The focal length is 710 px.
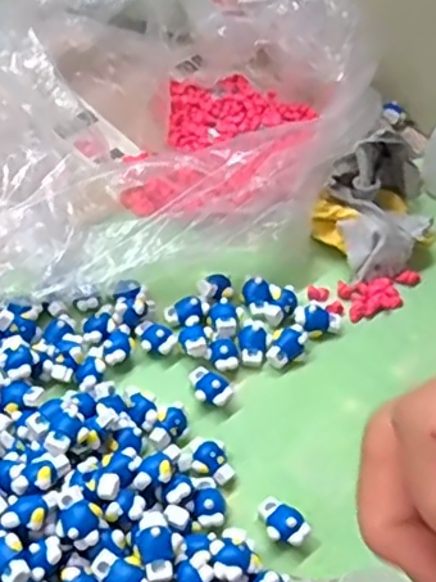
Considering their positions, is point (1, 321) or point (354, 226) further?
point (354, 226)

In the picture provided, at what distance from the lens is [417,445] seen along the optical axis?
167 millimetres

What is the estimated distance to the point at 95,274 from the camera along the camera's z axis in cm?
32.9

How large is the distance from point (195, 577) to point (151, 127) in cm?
27.5

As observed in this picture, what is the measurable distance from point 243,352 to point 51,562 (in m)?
0.131

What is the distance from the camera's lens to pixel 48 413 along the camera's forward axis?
290 mm

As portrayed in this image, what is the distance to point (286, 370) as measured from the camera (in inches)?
13.20

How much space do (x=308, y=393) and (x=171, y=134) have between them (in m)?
0.185

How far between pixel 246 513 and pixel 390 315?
128mm

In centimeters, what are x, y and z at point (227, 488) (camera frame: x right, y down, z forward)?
(0.4, 8.3, 29.7)

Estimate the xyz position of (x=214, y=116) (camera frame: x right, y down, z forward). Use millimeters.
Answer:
(-3, -106, 446)

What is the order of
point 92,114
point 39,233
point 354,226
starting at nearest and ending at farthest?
point 39,233 → point 354,226 → point 92,114

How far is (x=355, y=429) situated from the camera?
0.319 m

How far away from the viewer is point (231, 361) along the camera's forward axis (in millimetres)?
327

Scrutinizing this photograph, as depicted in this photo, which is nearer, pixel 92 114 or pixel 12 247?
pixel 12 247

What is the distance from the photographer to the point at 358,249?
0.367 meters

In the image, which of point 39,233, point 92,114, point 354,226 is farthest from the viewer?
point 92,114

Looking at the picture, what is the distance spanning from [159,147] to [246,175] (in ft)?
0.333

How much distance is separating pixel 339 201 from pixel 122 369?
0.143m

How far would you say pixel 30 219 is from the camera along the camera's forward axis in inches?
13.07

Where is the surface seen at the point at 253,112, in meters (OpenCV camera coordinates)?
(0.021, -0.108, 0.447)

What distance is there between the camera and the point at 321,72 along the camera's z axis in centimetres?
42.7
